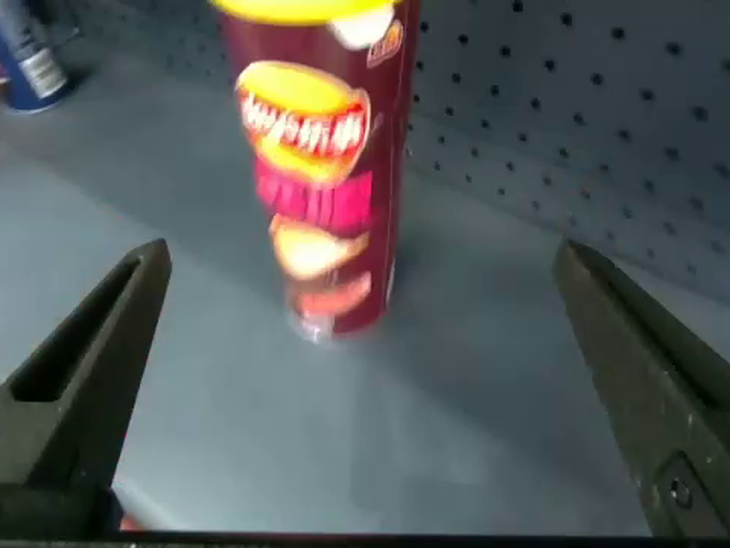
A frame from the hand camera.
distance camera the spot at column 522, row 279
337 mm
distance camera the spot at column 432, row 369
296 mm
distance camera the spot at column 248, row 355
295 mm
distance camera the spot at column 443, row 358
300 mm
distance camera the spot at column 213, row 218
360 mm
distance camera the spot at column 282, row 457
260 mm
